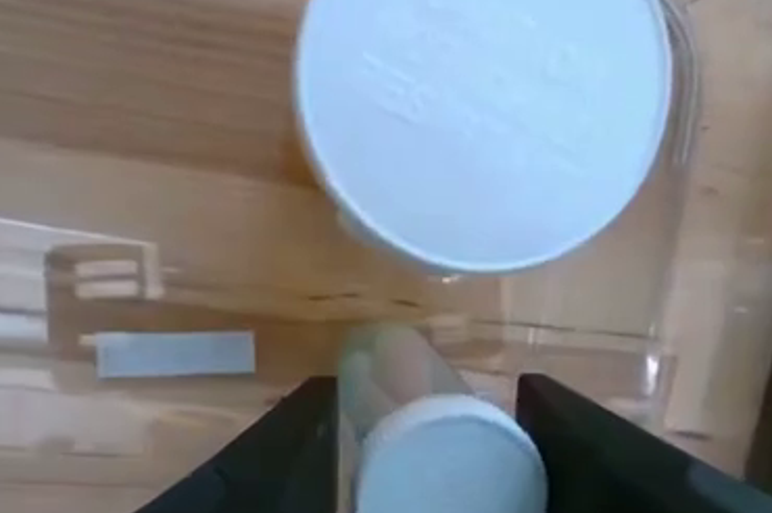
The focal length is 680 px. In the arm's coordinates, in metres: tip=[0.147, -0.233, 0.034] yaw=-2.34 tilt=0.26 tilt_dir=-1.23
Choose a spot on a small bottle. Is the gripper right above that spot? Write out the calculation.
Small bottle: at (439, 478)
Going straight down, the gripper lands at: (438, 399)
Error right in the image ≈ -0.006 m
Error up in the image ≈ -0.003 m
Image right, in the arm's axes = (cos(yaw), sin(yaw)) = (cos(-2.34), sin(-2.34)) = (-0.696, -0.718)
Image up, in the arm's axes = (-sin(yaw), cos(yaw)) = (0.718, -0.696)
Move = error right · image right + error up · image up = -0.006 · (-0.696, -0.718) + (-0.003) · (0.718, -0.696) = (0.002, 0.006) m
New position = tip + move = (0.147, -0.233) + (0.002, 0.006) = (0.149, -0.227) m
Length of the move = √(0.002² + 0.006²) = 0.006 m
Lined up (within 0.02 m)? 0.006 < 0.02, so yes
